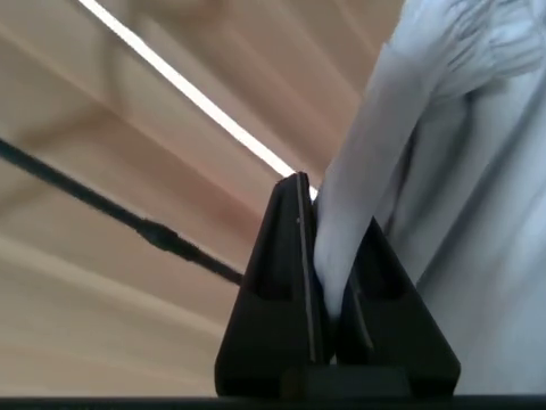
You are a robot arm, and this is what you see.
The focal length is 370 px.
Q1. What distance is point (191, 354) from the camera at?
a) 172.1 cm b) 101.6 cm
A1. b) 101.6 cm

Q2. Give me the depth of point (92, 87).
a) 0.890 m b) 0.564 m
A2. b) 0.564 m

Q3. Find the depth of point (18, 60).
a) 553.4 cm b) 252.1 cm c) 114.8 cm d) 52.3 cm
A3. d) 52.3 cm

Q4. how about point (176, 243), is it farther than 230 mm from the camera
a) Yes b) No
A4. a) Yes

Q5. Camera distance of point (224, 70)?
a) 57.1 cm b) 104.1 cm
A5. a) 57.1 cm

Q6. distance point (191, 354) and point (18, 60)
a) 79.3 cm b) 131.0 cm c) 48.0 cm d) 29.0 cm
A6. a) 79.3 cm

